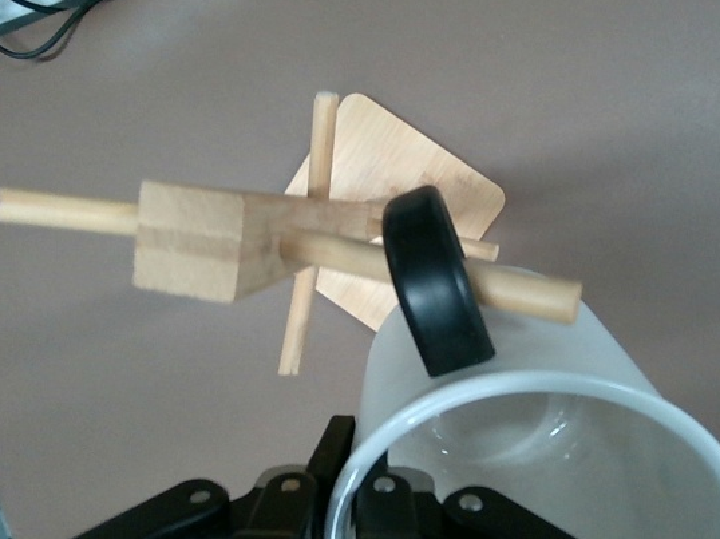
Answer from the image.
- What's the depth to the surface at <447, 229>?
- Around 115 millimetres
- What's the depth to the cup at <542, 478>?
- Around 187 millimetres
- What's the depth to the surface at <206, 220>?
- Around 120 millimetres
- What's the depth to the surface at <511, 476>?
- Around 193 millimetres
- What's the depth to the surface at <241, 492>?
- Around 502 millimetres
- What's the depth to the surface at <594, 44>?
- Around 408 millimetres
